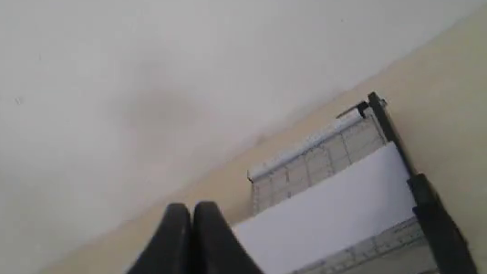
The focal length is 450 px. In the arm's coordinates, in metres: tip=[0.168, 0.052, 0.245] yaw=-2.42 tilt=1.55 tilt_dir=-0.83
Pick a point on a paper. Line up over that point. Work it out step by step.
Paper: pixel (333, 216)
Going straight down, the gripper lands: below the image
Gap right in the image ≈ -0.015 m
Gap up in the image ≈ 0.270 m
Image right, in the arm's axes = (cos(yaw), sin(yaw)) = (cos(-2.42), sin(-2.42)) = (-0.751, -0.661)
Image up, in the arm's axes = (-sin(yaw), cos(yaw)) = (0.661, -0.751)
Move = gap right × image right + gap up × image up = -0.015 × (-0.751, -0.661) + 0.270 × (0.661, -0.751) = (0.190, -0.193) m
New position = tip + move = (0.168, 0.052) + (0.190, -0.193) = (0.358, -0.141) m
Distance to move = √(0.190² + (-0.193)²) = 0.271 m
Lined up to begin with (within 0.02 m)? 0.271 ≥ 0.02, so no
